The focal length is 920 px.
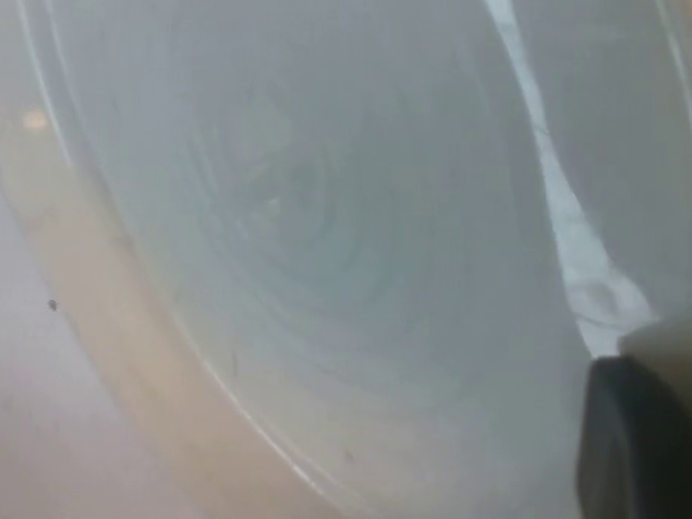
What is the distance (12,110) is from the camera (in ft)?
0.669

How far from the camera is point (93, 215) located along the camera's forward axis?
213 millimetres

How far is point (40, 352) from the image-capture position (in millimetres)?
277

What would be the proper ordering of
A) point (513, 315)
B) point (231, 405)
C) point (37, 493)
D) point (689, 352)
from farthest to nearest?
point (37, 493) > point (231, 405) > point (513, 315) > point (689, 352)

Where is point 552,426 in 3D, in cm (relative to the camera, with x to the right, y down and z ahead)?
(3.2, 2.6, 14.4)

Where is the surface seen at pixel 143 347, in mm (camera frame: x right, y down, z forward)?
(-48, 21, 218)

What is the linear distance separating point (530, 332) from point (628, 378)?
0.105ft

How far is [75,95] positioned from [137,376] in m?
0.068

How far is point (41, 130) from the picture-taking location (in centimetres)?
20.6

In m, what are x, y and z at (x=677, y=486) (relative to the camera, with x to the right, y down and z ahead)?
(0.029, 0.020, 0.083)

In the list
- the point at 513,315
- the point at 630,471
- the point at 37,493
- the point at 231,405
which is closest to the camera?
the point at 630,471

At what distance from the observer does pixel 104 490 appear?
0.269 metres

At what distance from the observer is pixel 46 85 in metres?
0.200

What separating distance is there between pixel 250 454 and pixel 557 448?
0.085 metres

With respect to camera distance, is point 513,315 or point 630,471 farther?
point 513,315

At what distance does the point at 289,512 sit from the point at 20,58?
0.114 metres

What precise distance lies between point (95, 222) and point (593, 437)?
13.4 cm

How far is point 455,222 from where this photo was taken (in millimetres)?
144

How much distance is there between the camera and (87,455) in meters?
0.272

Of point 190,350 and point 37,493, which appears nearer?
point 190,350

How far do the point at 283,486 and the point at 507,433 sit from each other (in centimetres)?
7.0

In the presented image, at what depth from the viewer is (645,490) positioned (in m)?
0.084
